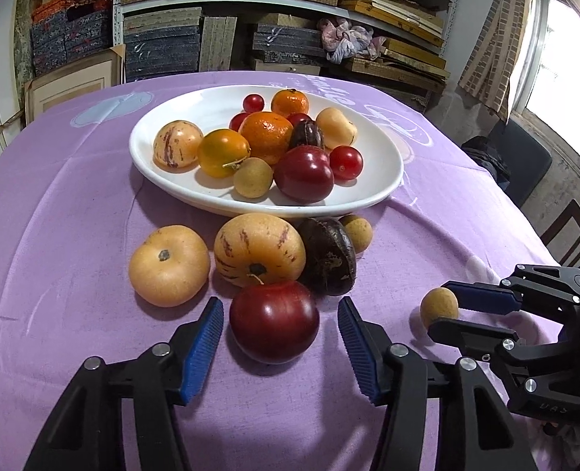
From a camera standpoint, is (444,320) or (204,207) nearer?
(444,320)

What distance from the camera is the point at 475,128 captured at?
112.2 cm

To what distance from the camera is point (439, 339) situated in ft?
0.373

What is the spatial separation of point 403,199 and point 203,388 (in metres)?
0.233

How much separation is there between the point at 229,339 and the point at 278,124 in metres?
0.161

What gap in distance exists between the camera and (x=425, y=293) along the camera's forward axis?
0.158 metres

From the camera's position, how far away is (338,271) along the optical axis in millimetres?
121

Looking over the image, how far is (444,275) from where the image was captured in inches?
6.81

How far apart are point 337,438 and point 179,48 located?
4.644 ft

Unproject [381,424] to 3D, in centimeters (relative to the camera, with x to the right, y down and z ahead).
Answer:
(4.9, 10.0, 9.6)

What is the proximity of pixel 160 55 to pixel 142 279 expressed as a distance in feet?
4.350

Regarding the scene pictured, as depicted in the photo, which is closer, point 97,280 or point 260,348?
point 260,348

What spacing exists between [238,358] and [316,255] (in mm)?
66

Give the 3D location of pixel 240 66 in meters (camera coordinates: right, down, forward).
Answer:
(-0.265, -0.935, 1.119)

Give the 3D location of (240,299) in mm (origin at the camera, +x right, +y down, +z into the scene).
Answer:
(-21, 27, 102)

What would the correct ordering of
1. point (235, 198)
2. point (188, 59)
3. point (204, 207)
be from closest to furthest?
1. point (204, 207)
2. point (235, 198)
3. point (188, 59)

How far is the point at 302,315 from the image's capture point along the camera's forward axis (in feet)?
0.322

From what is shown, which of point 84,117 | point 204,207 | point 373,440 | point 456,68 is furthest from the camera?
point 456,68

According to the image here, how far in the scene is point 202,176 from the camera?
188 mm

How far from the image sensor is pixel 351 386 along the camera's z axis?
0.111 meters

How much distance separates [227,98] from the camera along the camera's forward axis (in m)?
0.282

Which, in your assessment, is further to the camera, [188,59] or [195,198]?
[188,59]

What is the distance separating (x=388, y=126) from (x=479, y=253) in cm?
27.4
